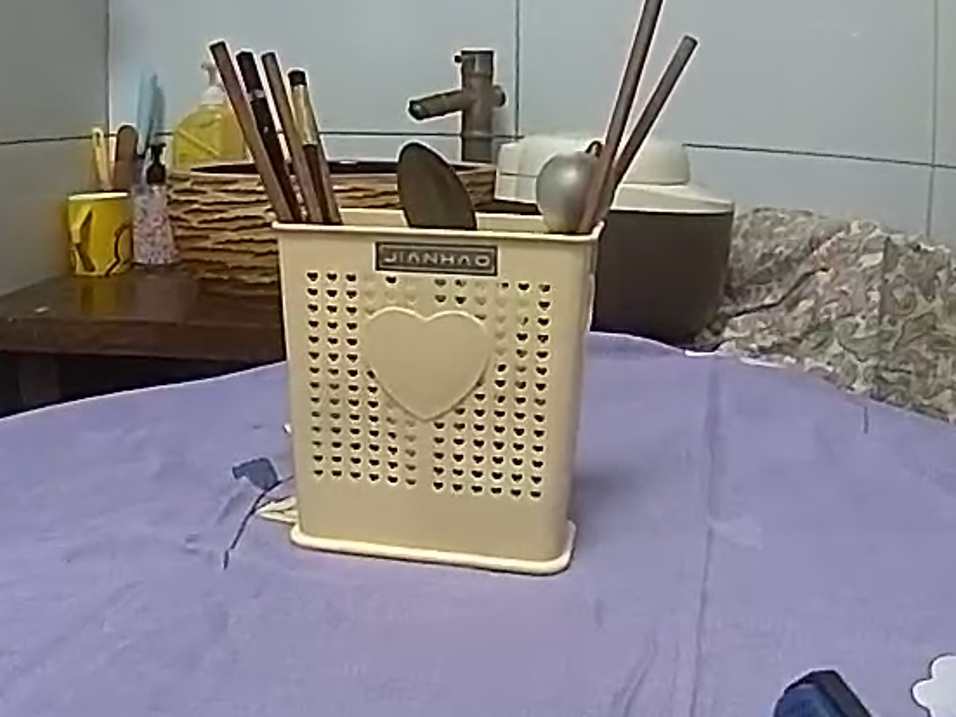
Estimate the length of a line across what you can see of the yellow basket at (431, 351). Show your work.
True span ≈ 13.1 cm
Edges: (289, 378), (577, 402)
Span in the image = sqrt((577 - 289)^2 + (402 - 378)^2) = 289 px
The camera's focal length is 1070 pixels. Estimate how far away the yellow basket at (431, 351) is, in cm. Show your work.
Distance = focal length * true span / span in the image = 1070 * 13.1 / 289 = 48.5 cm
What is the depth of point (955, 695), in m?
0.350
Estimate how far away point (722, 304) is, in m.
1.083
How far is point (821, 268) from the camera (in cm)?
96.3
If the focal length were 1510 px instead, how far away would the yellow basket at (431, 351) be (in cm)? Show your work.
Distance = focal length * true span / span in the image = 1510 * 13.1 / 289 = 68.4 cm
